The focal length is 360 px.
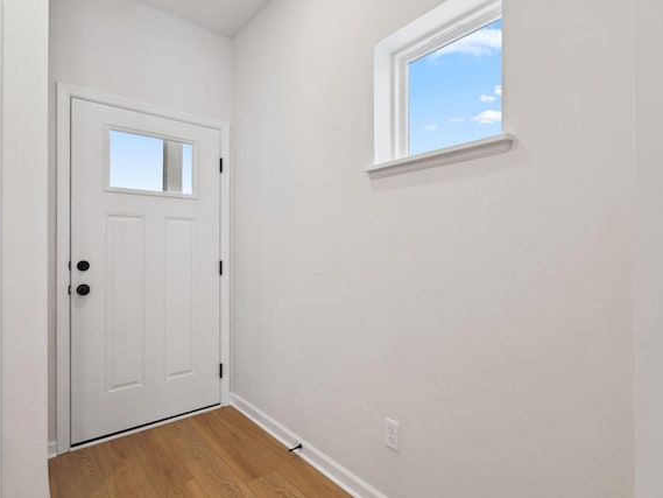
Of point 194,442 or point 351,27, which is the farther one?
point 194,442

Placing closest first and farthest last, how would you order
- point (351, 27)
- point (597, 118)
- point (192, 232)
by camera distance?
point (597, 118) → point (351, 27) → point (192, 232)

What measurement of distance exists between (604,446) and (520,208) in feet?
2.29

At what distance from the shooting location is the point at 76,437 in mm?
2113

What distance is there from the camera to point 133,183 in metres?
2.34

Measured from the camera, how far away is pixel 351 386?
5.85ft

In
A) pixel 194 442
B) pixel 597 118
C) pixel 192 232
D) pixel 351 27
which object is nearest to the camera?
pixel 597 118

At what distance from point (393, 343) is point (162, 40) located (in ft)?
8.08

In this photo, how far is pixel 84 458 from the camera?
2.00 metres

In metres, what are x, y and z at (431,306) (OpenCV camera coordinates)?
(0.39, 0.22, 1.43)

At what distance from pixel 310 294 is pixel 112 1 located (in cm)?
221

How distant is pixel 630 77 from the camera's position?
3.11 feet

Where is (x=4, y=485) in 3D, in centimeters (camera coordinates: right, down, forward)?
(-131, 95, 143)

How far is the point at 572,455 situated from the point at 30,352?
2.00 m

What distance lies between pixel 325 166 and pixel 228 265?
1252 millimetres

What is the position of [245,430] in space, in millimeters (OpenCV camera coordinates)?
(-556, 1169, 2328)

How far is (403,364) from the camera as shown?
1546 millimetres

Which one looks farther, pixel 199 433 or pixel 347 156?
pixel 199 433

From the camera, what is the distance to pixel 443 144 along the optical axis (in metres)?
1.59

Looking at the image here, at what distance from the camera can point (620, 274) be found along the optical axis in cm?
97

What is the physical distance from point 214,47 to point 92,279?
6.09 ft

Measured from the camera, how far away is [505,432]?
1.22 meters

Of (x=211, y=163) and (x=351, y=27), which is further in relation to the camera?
(x=211, y=163)
